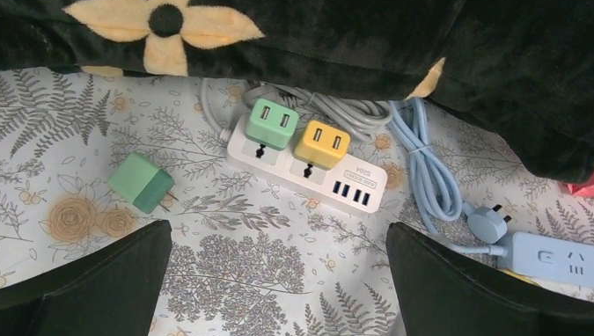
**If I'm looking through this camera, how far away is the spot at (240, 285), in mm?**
357

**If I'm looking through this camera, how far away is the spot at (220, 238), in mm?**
364

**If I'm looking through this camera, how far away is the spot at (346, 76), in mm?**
333

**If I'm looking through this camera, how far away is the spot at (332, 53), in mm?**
312

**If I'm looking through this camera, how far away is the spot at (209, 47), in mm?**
305

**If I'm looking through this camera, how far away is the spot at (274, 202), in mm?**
383

